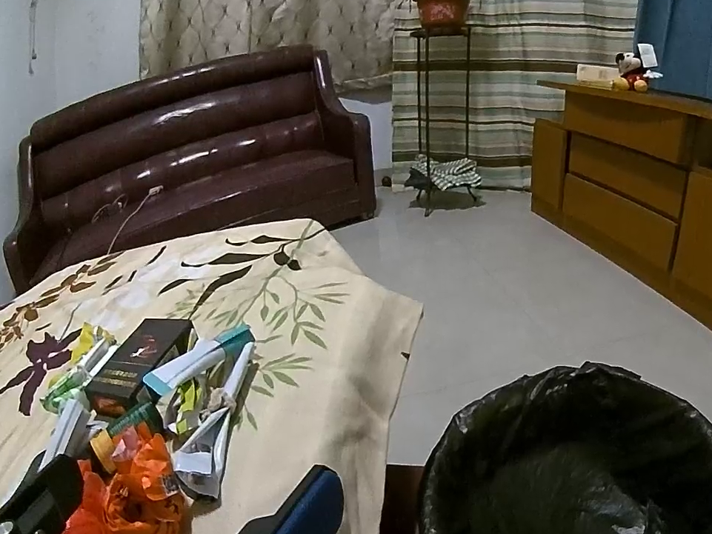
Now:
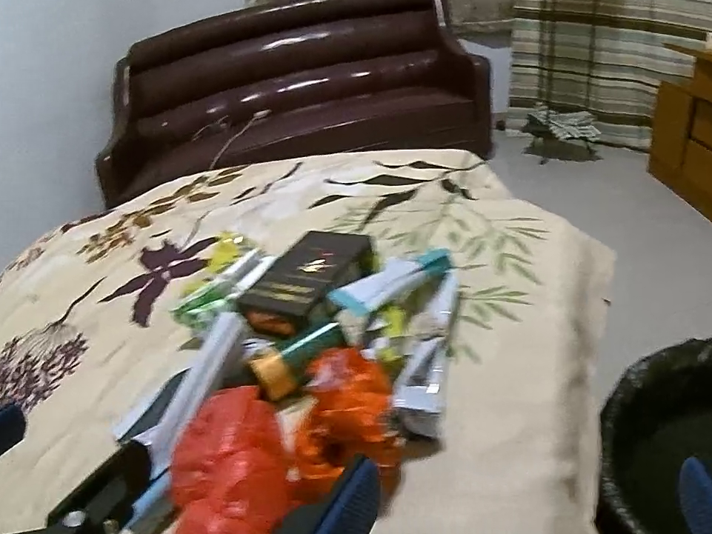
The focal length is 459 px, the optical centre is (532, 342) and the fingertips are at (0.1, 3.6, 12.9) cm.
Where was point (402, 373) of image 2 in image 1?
[187, 442]
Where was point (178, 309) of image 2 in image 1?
[46, 398]
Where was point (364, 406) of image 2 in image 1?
[147, 471]
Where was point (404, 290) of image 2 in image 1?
[201, 369]
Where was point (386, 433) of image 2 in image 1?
[167, 493]
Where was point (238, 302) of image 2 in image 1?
[86, 389]
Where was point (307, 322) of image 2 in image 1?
[134, 403]
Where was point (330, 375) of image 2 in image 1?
[124, 447]
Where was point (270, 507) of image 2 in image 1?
out of view
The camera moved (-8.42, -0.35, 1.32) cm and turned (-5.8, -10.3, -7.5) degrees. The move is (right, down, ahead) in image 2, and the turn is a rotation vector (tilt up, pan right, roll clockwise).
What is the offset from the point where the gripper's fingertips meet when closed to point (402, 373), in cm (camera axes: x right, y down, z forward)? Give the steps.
Match in image 1: (187, 442)
Lens distortion: too large to triangulate
Estimated depth: about 19.2 cm
Right of the camera: about -5.6 cm
Down from the camera: about 1.3 cm
Offset = (right, down, depth) - fingertips = (-5.6, 1.3, 19.2) - (0.1, 3.6, 12.9) = (-5.7, -2.3, 6.3) cm
Between the fingers? no
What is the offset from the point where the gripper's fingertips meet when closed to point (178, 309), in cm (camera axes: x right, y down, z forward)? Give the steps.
Match in image 1: (46, 398)
Lens distortion: too large to triangulate
Estimated depth: about 21.7 cm
Right of the camera: about -21.5 cm
Down from the camera: about -2.0 cm
Offset = (right, down, depth) - fingertips = (-21.5, -2.0, 21.7) - (0.1, 3.6, 12.9) = (-21.6, -5.6, 8.8) cm
Between the fingers? no
